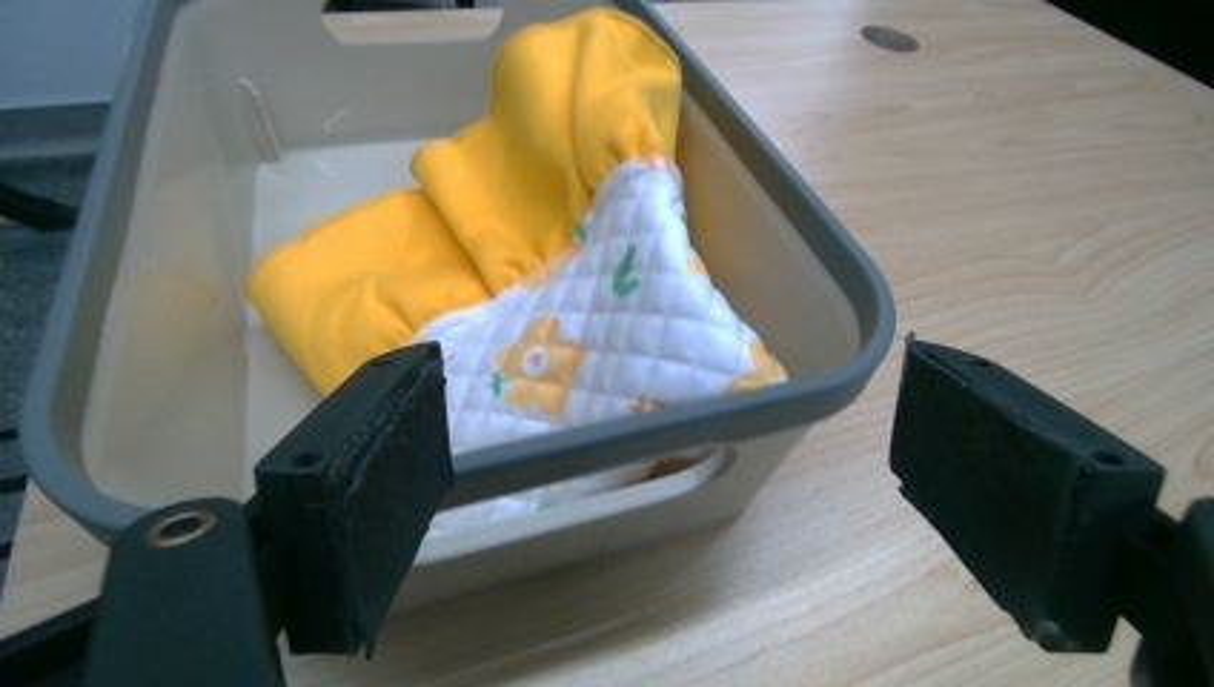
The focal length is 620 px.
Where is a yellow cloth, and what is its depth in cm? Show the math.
Pixel: (416, 256)
Opposite edges: (286, 351), (659, 42)
Span in pixels = √((659 − 286)² + (351 − 42)²) = 484 px
Actual span ≈ 17.1 cm
Distance = focal length × actual span / span in pixels = 620 × 17.1 / 484 = 21.9 cm
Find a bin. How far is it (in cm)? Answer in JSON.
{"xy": [270, 118], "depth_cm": 29.7}
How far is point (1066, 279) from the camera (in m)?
0.322
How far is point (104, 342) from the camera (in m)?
0.137
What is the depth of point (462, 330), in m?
0.201
